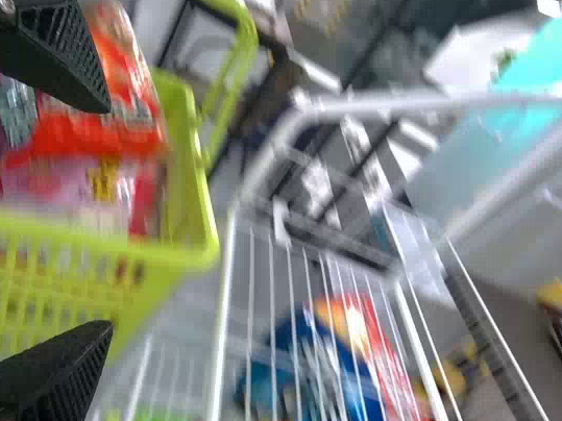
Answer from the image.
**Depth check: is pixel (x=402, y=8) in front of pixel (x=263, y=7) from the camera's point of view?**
no

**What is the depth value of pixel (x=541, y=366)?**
1022 mm

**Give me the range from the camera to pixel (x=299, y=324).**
485 mm

